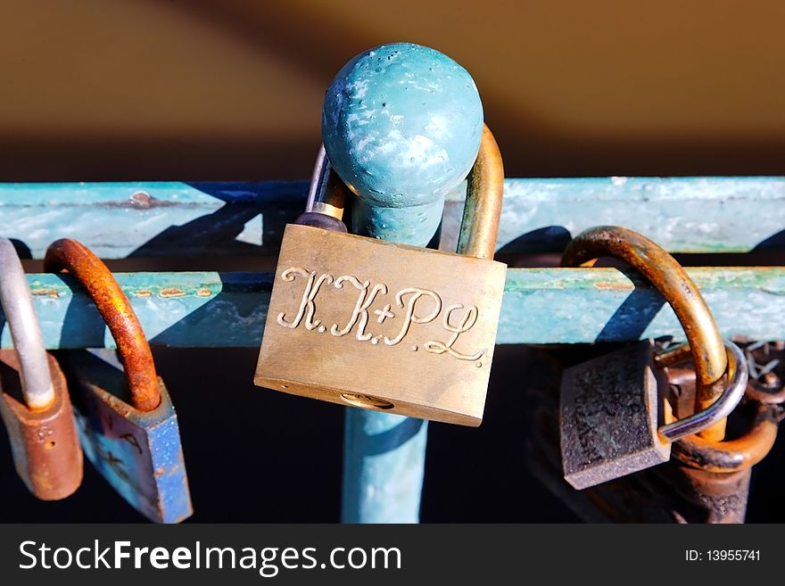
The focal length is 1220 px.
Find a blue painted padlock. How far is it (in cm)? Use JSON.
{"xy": [125, 400], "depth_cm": 29.4}
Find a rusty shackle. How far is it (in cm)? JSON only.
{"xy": [673, 295], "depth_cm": 27.2}
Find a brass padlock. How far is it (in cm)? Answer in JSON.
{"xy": [390, 311], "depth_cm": 26.1}
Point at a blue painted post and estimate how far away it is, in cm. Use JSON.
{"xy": [404, 203], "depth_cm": 24.8}
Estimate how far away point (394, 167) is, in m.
0.239
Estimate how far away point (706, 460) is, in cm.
29.6
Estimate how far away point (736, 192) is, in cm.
29.7
